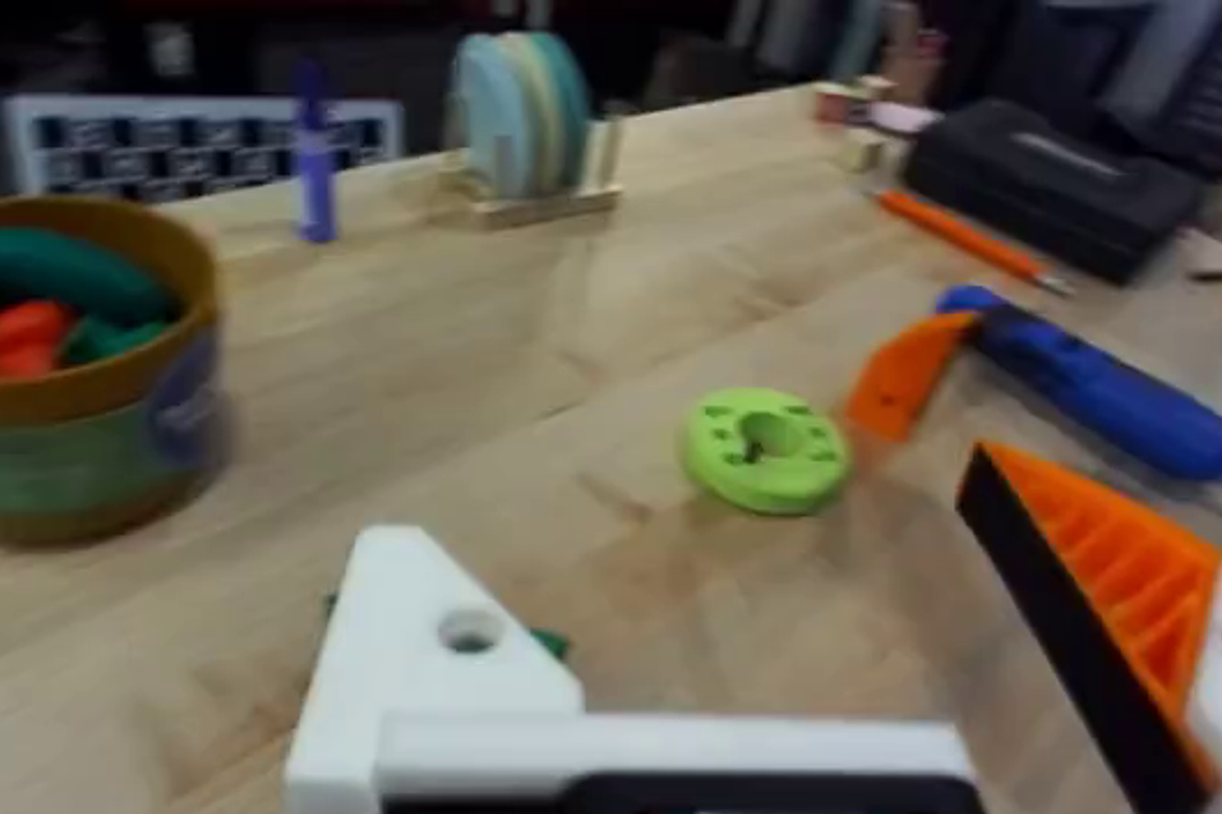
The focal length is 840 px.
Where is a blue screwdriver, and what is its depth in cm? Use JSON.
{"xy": [1126, 404], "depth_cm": 51.3}
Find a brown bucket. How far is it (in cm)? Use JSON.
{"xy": [56, 457], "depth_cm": 32.6}
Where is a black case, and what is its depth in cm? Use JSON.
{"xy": [1096, 206], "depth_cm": 70.5}
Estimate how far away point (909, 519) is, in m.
0.46
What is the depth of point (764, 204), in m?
0.73
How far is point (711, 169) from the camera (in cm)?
77.4
